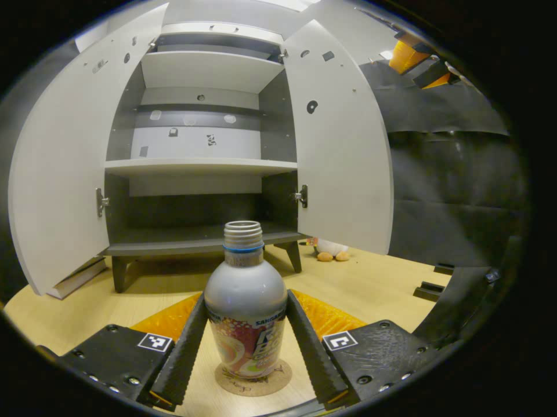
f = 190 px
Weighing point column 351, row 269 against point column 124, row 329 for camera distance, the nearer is point column 124, row 329.
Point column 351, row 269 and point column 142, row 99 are 99.0cm apart.
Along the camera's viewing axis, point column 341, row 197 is 35.1cm out.
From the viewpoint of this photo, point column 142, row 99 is 43.2cm away.
